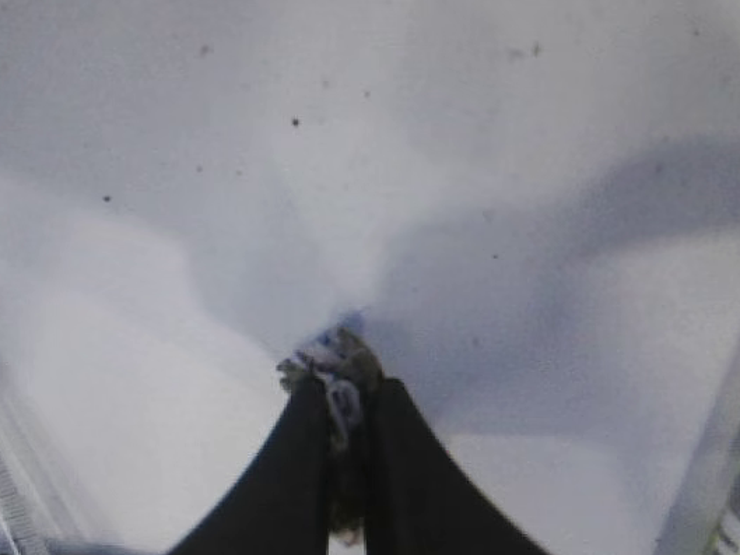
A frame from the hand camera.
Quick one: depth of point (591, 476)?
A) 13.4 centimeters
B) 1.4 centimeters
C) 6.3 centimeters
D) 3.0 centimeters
A
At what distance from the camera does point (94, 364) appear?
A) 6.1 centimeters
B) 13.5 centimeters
B
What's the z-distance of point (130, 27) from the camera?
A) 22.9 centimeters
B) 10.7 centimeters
B
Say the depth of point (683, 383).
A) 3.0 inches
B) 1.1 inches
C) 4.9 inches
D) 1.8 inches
C
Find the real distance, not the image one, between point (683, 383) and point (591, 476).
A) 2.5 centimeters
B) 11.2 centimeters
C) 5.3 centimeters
A
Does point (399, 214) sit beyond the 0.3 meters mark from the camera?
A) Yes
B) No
B
